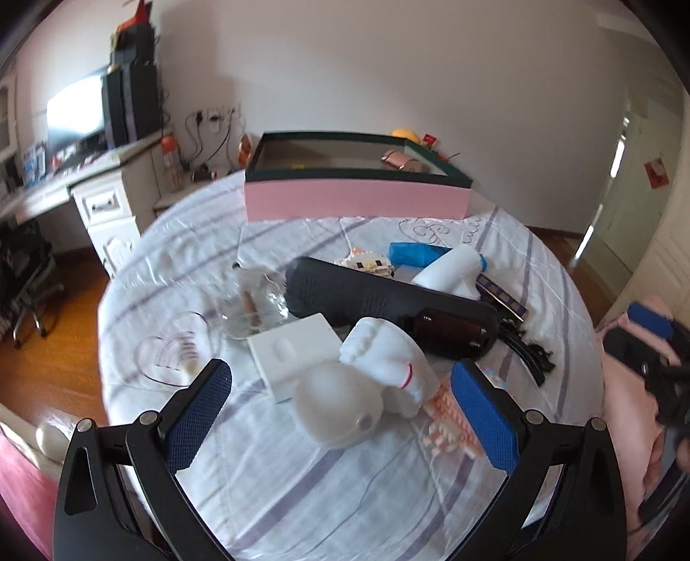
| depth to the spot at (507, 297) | 8 inches |
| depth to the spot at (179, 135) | 40 inches |
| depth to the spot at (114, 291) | 7 inches |
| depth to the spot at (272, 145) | 17 inches |
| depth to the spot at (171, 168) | 36 inches |
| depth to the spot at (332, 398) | 4 inches |
